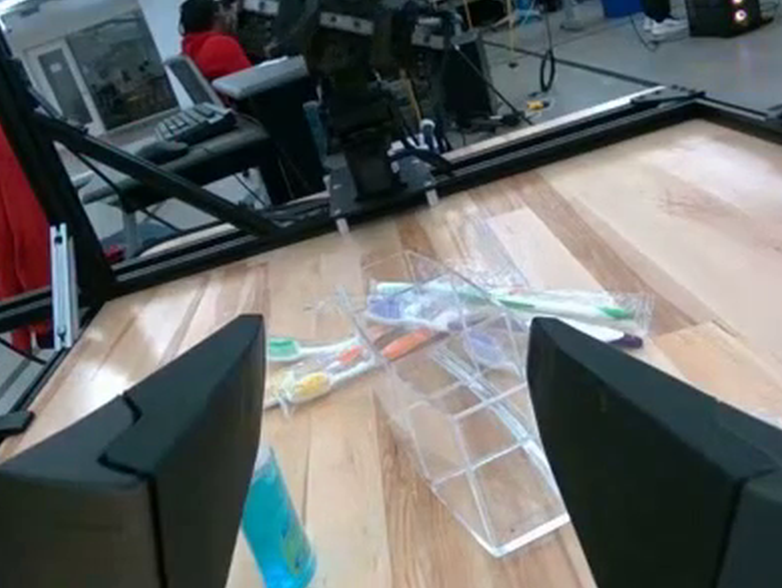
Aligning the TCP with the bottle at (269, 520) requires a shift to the left.
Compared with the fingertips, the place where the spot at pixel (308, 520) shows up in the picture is lower.
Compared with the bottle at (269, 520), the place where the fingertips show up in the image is higher.
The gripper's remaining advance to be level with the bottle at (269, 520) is 0.130m.
